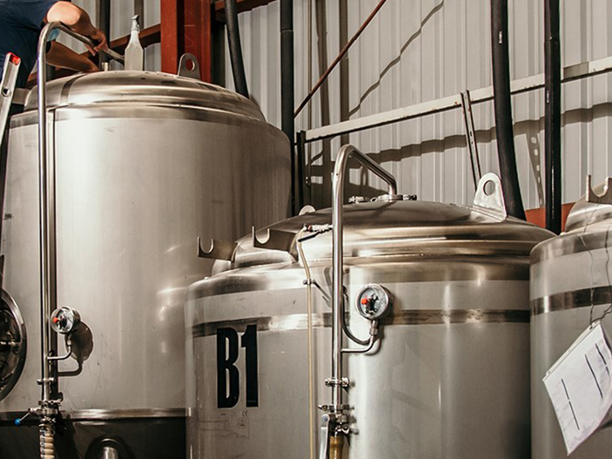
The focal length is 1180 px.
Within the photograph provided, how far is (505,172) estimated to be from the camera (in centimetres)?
481

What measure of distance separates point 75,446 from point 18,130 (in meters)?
1.28

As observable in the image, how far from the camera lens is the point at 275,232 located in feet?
12.4

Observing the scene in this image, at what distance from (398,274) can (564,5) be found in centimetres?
224

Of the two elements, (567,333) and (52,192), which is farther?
(52,192)

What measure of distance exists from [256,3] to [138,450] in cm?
307

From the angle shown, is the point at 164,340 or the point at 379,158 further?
the point at 379,158

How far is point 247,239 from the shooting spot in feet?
13.2

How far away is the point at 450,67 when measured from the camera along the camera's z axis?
5.62m

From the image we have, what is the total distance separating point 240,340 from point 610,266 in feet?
4.55

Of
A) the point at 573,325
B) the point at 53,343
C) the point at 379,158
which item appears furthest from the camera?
the point at 379,158

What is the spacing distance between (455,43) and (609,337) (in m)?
3.15

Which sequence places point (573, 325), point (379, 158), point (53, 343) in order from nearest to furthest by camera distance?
1. point (573, 325)
2. point (53, 343)
3. point (379, 158)

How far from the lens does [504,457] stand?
3359 mm

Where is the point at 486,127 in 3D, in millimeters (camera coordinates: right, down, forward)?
(822, -465, 5410)

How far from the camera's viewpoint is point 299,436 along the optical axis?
139 inches

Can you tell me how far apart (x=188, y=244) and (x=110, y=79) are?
756 mm

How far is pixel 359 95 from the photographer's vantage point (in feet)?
20.1

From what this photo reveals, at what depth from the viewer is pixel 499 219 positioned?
3795mm

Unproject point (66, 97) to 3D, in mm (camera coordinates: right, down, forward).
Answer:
(-959, -527, 4701)

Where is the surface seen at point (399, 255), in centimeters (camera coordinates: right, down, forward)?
(27, 8, 348)

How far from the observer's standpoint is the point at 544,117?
500 cm

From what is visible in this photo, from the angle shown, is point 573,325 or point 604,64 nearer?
point 573,325
